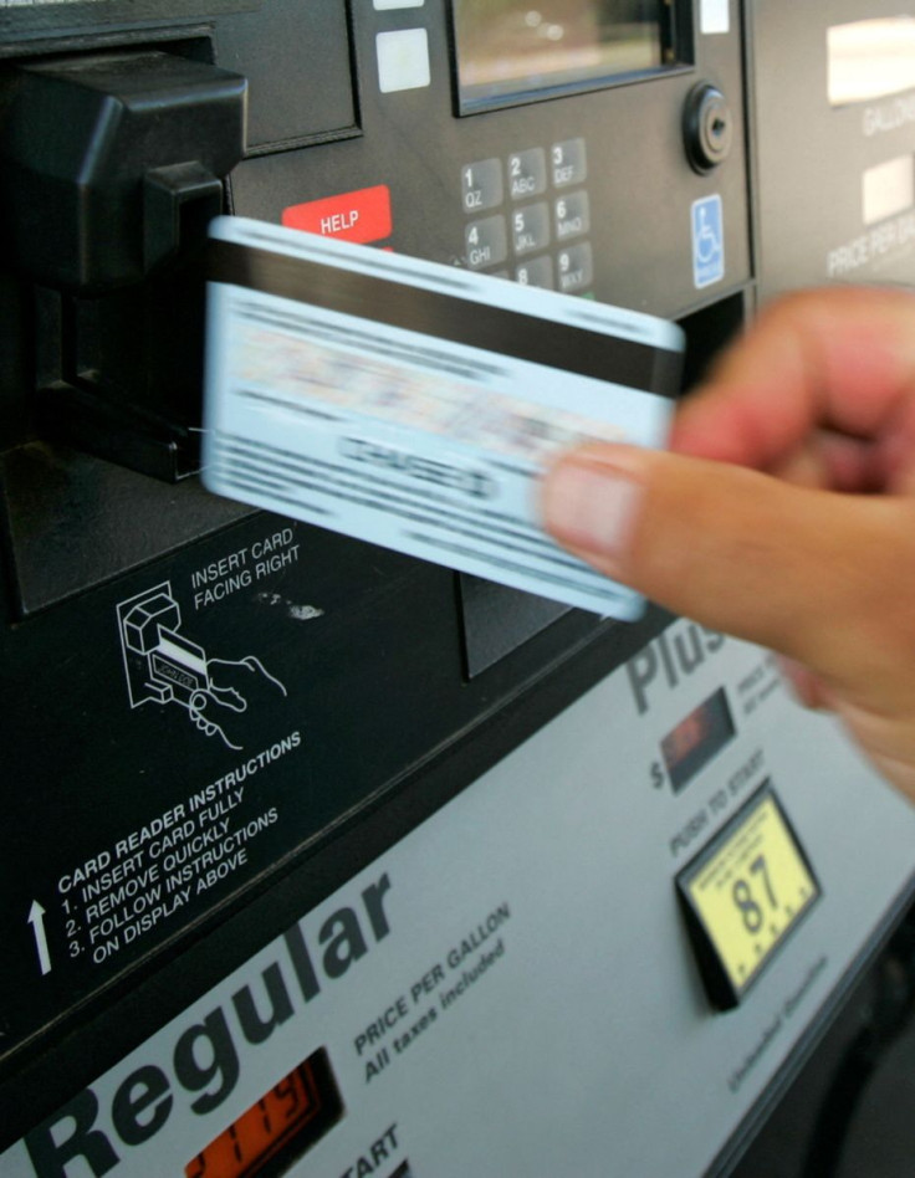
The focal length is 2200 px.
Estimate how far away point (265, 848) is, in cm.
45.5
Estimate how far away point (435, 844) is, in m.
0.53
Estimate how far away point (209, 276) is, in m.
0.40
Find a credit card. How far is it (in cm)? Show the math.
Pixel: (419, 400)
Edge pixels: (210, 337), (658, 445)
Apparent size = sqrt((658 - 210)**2 + (445 - 337)**2) = 461 px
Real size ~ 8.2 cm
Distance from the camera = focal length * real size / apparent size = 2200 * 8.2 / 461 = 39.1 cm
